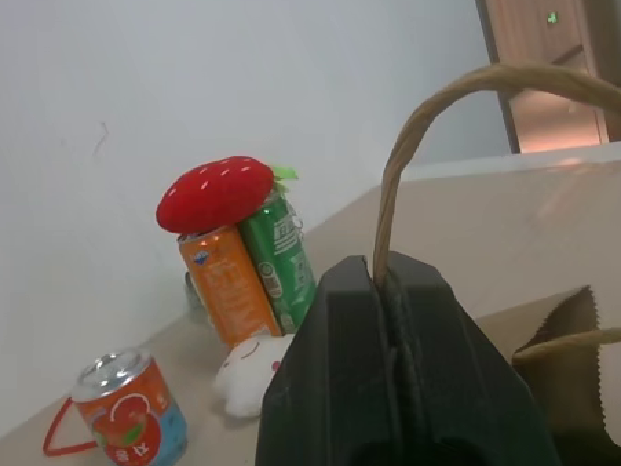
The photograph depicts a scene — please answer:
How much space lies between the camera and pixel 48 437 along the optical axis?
1.800 ft

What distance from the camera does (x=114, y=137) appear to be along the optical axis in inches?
27.21

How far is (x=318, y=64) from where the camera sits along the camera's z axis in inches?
35.66

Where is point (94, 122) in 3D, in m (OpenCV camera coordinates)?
(-0.265, -0.137, 0.676)

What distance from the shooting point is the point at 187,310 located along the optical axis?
74.4cm

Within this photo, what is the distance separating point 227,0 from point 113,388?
61.1 cm

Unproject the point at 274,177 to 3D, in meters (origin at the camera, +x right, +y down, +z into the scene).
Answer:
(-0.033, -0.053, 0.520)

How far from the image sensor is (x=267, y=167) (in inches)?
20.25

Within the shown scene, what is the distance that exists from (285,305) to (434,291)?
1.528 feet

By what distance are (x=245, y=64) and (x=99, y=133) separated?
253mm

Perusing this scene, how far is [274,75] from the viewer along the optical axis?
853 millimetres

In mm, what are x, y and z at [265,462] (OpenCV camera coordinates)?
(-5, 25, 60)

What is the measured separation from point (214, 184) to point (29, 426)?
1.161ft

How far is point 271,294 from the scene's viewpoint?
536mm

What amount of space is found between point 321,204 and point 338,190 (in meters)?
0.045

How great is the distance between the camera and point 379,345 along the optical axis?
6.7 cm

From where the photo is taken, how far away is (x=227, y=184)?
492 millimetres

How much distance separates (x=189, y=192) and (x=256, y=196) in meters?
0.060
